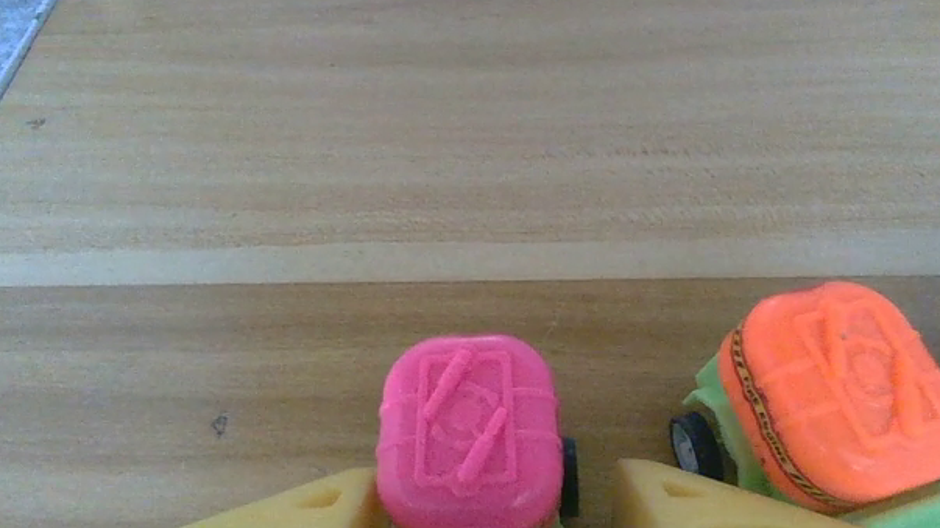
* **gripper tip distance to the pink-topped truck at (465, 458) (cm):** 2.2
